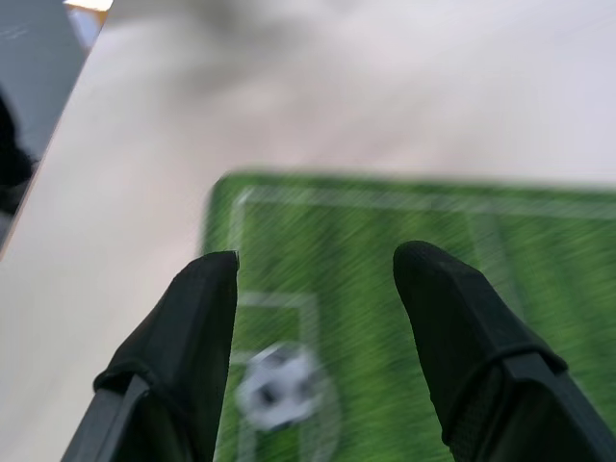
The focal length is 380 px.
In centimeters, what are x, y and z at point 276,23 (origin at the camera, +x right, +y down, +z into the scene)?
(-1.7, -13.5, 24.5)

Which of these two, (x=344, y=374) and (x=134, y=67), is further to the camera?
(x=134, y=67)

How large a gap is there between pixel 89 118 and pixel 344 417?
17.9cm

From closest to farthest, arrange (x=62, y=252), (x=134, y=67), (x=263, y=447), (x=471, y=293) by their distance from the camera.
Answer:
(x=471, y=293) < (x=263, y=447) < (x=62, y=252) < (x=134, y=67)

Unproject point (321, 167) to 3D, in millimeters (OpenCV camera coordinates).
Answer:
(9, -29, 178)

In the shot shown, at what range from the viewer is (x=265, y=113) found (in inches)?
7.78

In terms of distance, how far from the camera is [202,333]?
2.55 inches

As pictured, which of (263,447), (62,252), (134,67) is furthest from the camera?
(134,67)

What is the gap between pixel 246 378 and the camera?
124 millimetres

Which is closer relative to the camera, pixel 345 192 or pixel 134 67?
pixel 345 192

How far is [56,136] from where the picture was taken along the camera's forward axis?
0.588 feet

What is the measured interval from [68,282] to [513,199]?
0.622 ft

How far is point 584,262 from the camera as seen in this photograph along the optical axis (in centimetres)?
15.7

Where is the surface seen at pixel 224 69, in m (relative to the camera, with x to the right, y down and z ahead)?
(-0.045, -0.092, 0.217)

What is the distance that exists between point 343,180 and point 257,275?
0.198 feet

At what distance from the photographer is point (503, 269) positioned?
0.15 m

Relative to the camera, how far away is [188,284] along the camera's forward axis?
7.4 cm

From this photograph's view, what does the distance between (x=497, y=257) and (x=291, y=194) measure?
9.0 cm

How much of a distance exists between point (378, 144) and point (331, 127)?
0.03 meters

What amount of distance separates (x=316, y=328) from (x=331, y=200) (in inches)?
2.26

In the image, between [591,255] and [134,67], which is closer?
[591,255]

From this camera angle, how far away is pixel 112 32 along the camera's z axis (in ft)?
0.75

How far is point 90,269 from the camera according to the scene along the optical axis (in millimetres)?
144
